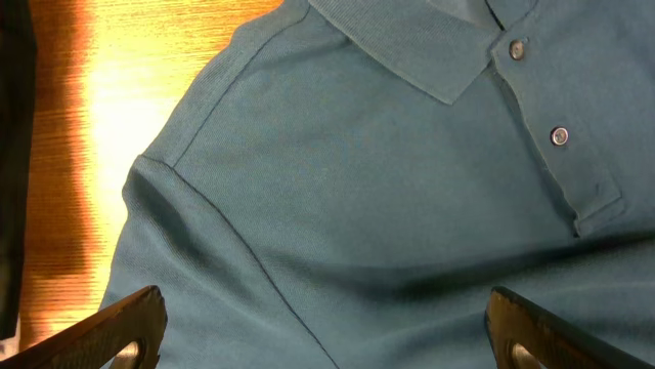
- Given 3.9cm, is the point at (501,326) nearer the camera than that?
1. No
2. Yes
- 1. No
- At what distance from the camera does the point at (429,324) appear?
1. 20.5cm
2. 32.4cm
- 1. 20.5cm
- So how far is the point at (40,59) from the point at (243,39)?
1. 61.8cm
2. 28.4cm
3. 13.1cm
- 3. 13.1cm
- What is the distance between the camera and the point at (243,39)?
1. 9.9cm
2. 19.5cm
- 2. 19.5cm
- Checking: how far is the point at (501,326) from the point at (171,147)?
1. 1.9cm
2. 4.1cm
3. 19.2cm
4. 8.9cm
- 3. 19.2cm
- Estimate the distance from the camera to the point at (40,59).
1. 20.6cm
2. 11.0cm
- 1. 20.6cm
